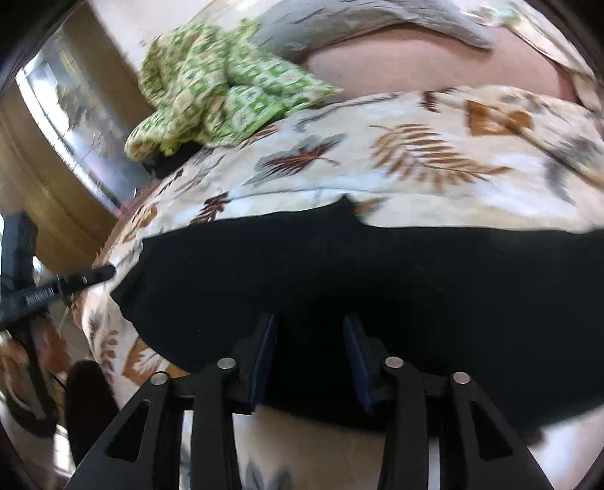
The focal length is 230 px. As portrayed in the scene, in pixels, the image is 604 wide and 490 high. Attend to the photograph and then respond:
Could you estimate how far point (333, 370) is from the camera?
11.9 centimetres

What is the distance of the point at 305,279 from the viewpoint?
15.0 cm

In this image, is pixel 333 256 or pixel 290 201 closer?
pixel 333 256

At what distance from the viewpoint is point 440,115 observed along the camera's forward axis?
250 millimetres

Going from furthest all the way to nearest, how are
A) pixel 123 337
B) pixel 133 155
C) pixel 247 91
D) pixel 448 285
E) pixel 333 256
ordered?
1. pixel 133 155
2. pixel 247 91
3. pixel 123 337
4. pixel 333 256
5. pixel 448 285

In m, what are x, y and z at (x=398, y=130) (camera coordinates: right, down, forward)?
(0.121, -0.173, 0.259)

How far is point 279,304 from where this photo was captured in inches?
5.85

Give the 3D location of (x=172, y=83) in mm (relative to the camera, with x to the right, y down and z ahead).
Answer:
(-371, -484, 413)

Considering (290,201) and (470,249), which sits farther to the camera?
(290,201)

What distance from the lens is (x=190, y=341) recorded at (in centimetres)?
16.2

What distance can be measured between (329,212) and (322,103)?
383 millimetres

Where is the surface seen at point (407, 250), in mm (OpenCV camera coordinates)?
(64, -6, 140)

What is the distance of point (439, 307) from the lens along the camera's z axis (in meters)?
0.114

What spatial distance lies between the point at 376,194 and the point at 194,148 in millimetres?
623

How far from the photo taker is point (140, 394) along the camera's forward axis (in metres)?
0.053

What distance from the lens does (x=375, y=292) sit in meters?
0.132

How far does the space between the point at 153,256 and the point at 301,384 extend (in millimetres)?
235

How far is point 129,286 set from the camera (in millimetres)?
229

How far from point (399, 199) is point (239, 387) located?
7.37 inches

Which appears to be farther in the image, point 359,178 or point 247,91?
point 247,91

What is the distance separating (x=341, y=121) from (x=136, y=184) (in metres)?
1.098

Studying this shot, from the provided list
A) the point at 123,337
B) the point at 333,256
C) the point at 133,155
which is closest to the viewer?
the point at 333,256

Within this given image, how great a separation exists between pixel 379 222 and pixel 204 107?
0.517 meters
